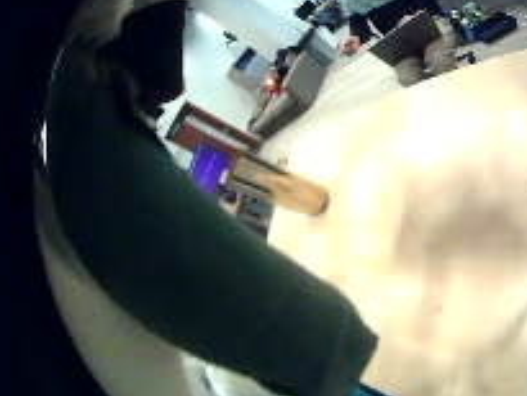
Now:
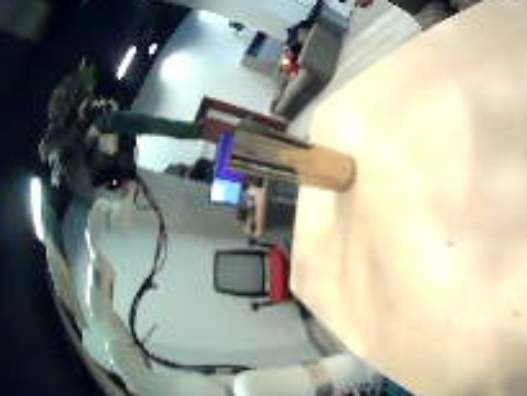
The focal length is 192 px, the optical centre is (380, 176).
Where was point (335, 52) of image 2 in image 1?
[318, 81]
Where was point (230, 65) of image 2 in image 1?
[215, 74]
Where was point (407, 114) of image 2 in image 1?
[373, 159]
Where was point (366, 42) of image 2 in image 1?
[348, 76]
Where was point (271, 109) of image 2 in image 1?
[249, 125]
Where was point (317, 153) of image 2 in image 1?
[298, 182]
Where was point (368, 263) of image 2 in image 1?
[334, 275]
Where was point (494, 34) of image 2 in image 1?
[445, 105]
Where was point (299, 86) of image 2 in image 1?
[280, 107]
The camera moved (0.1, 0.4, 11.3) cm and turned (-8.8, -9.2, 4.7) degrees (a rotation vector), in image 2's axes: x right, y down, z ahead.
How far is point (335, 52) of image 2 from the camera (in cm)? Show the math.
Match in image 1: (318, 81)
Lens distortion: too large to triangulate
Depth by eye ≈ 259.7 cm
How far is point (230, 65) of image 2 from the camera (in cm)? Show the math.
Match in image 1: (215, 74)
Lens distortion: too large to triangulate
Depth by eye ≈ 284.4 cm
